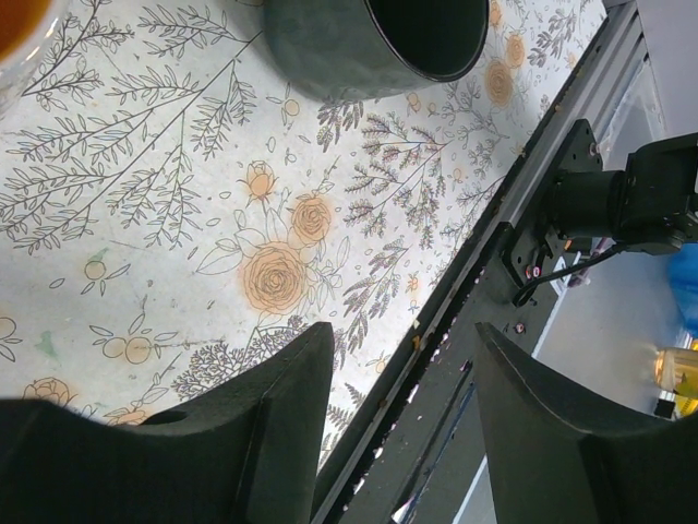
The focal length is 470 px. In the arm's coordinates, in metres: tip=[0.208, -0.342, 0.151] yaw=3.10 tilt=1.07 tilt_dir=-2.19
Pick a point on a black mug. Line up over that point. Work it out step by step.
Black mug: pixel (360, 49)
Spot straight below the gripper: (223, 292)
Gap right in the picture ≈ 0.032 m
Gap up in the picture ≈ 0.112 m
Picture right, in the arm's axes = (cos(yaw), sin(yaw)) = (cos(3.10), sin(3.10)) = (-0.999, 0.042)
Picture up, in the arm's axes = (-sin(yaw), cos(yaw)) = (-0.042, -0.999)
Move = gap right · picture right + gap up · picture up = 0.032 · (-0.999, 0.042) + 0.112 · (-0.042, -0.999) = (-0.037, -0.111) m
Target = tip + move = (0.208, -0.342) + (-0.037, -0.111) = (0.171, -0.453) m
Distance to move = √((-0.037)² + (-0.111)²) = 0.117 m
Lined up already (within 0.02 m)? 0.117 ≥ 0.02, so no
